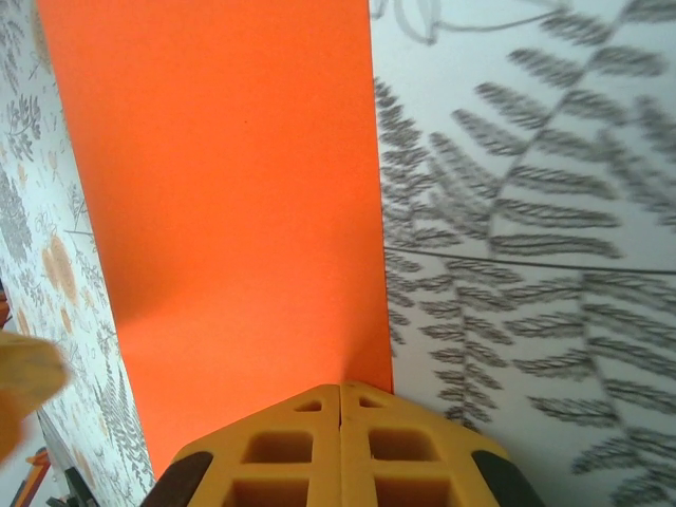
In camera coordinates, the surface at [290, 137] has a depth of 8.2 cm.
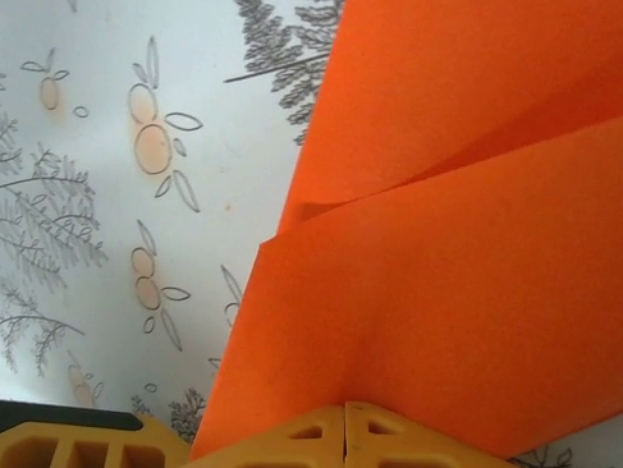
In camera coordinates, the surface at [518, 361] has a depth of 6.6 cm.
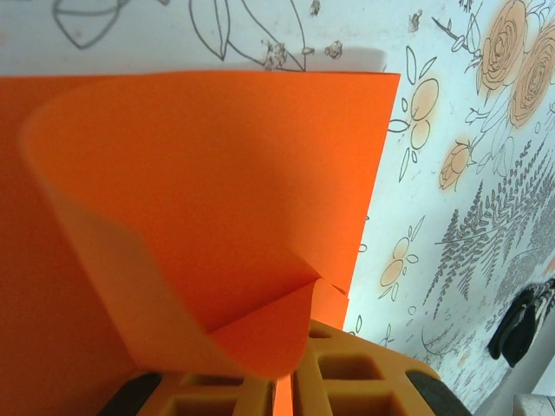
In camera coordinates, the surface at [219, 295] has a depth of 7.3 cm.
